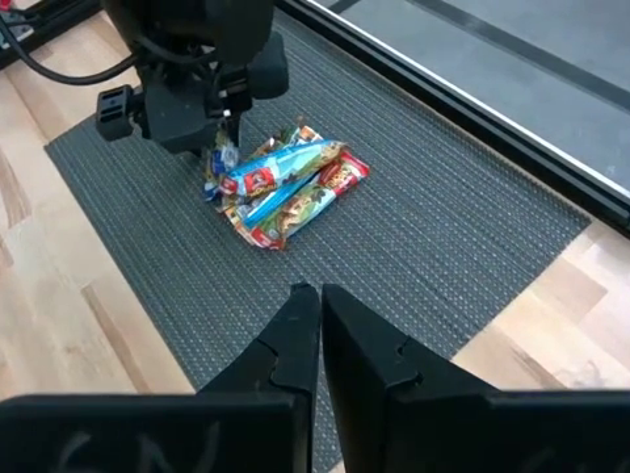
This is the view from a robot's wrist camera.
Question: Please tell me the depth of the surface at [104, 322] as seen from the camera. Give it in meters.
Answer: 0.387 m

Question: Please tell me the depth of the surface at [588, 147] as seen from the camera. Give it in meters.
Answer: 1.408 m

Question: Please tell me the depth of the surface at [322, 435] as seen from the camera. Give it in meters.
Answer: 0.326 m

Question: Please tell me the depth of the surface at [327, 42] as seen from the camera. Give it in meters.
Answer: 0.536 m

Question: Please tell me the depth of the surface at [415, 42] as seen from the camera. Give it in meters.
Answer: 1.717 m

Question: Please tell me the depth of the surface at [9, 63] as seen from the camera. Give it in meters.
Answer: 0.593 m

